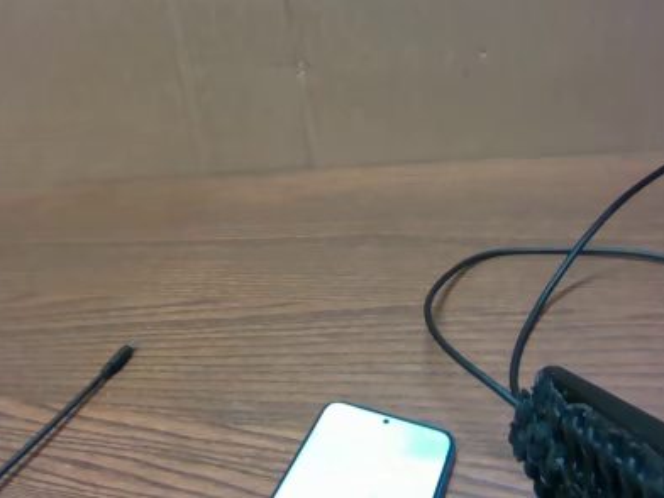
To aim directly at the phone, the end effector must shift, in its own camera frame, down.
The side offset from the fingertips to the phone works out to 2.2in to the right.
